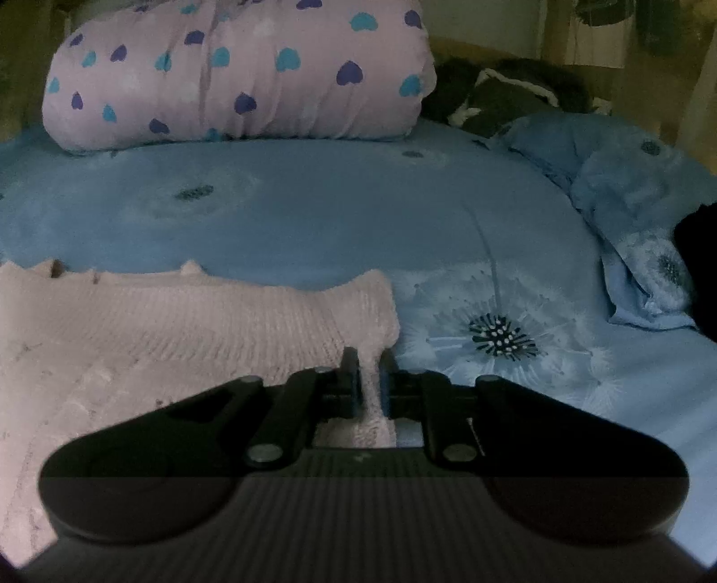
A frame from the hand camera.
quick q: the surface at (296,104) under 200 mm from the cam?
No.
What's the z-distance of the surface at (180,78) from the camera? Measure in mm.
Roughly 445 mm.
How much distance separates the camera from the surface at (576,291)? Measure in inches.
Roughly 9.9 in.
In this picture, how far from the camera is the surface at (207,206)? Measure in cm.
Roughly 35.6 cm.
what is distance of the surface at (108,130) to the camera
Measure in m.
Roughly 0.482 m.
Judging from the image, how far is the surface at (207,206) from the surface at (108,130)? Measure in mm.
Roughly 430 mm.
